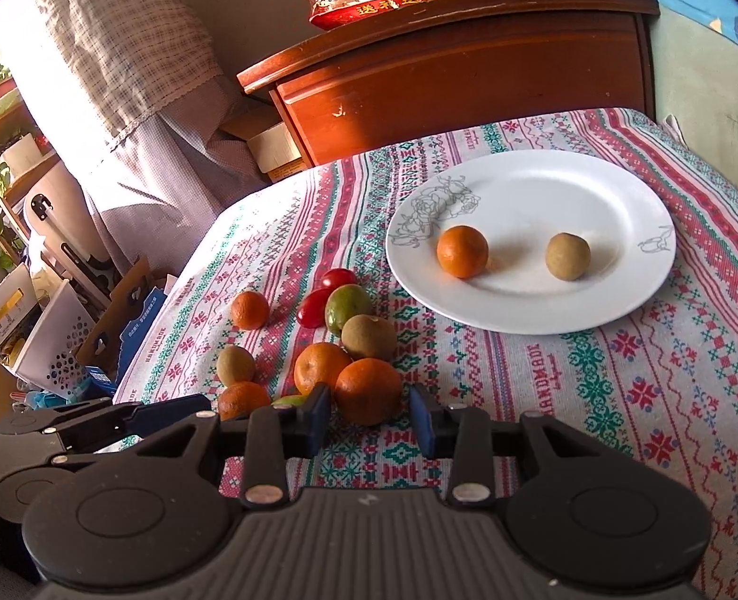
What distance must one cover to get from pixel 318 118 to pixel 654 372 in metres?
0.405

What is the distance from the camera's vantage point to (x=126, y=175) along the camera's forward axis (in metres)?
0.478

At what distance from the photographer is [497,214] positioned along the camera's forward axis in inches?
9.54

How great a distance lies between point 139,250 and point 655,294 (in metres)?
0.734

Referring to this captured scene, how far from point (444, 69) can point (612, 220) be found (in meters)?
0.237

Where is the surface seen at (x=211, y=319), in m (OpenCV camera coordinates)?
(-0.137, 0.016, 0.285)

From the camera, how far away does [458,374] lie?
0.168 meters

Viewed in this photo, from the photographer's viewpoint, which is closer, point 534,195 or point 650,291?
point 650,291

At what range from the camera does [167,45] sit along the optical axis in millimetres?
421

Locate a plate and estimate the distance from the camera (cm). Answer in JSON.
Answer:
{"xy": [622, 189], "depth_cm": 20.1}

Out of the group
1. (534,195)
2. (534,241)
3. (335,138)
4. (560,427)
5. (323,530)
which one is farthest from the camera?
(335,138)

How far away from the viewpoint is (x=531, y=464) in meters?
0.067

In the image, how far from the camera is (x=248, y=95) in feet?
2.300

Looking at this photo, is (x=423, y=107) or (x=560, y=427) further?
(x=423, y=107)

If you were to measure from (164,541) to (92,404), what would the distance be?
17.9cm

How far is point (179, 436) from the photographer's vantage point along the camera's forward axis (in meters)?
0.074

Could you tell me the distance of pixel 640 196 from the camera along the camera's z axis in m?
0.188

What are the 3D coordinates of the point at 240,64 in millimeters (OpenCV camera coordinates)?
(-306, -567, 668)
